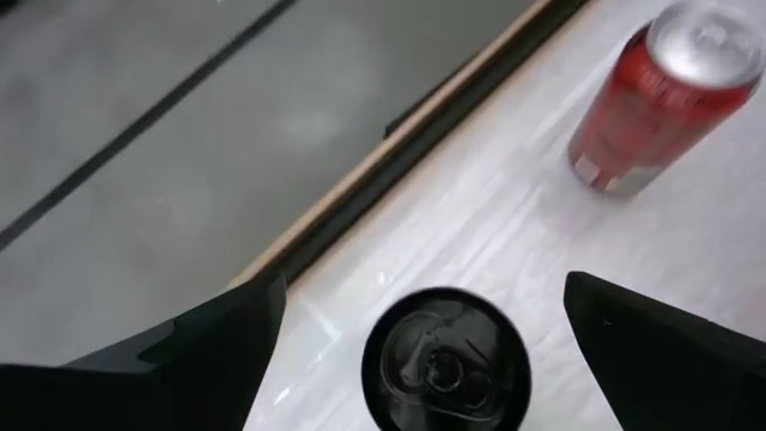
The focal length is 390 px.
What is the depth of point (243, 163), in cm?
134.9
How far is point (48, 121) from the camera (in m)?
1.554
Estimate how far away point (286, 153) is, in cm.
133.5
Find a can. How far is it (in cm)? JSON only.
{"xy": [687, 72], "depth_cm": 18.5}
